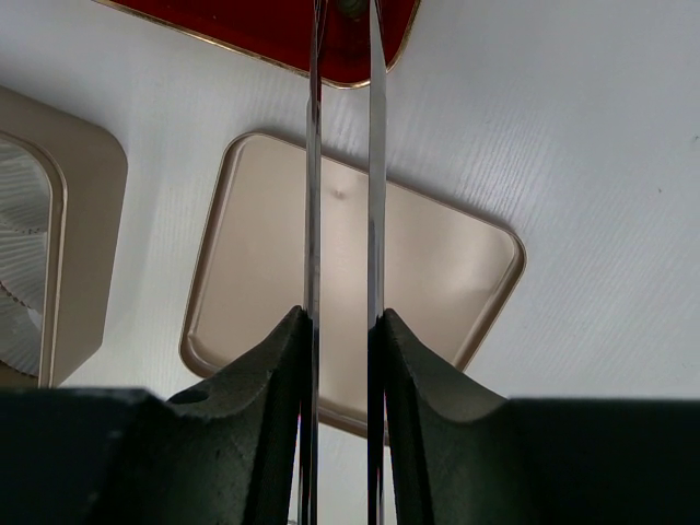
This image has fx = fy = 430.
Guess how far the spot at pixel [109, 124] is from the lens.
The depth of the spot at pixel [109, 124] is 25.2 cm.
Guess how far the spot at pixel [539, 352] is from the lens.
The depth of the spot at pixel [539, 352] is 28.1 cm.
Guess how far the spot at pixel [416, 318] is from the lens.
The depth of the spot at pixel [416, 318] is 28.2 cm.
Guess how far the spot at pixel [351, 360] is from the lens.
The depth of the spot at pixel [351, 360] is 30.1 cm.
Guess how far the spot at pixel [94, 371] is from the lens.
The depth of the spot at pixel [94, 371] is 33.4 cm.
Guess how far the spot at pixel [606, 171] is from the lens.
The depth of the spot at pixel [606, 171] is 23.1 cm.
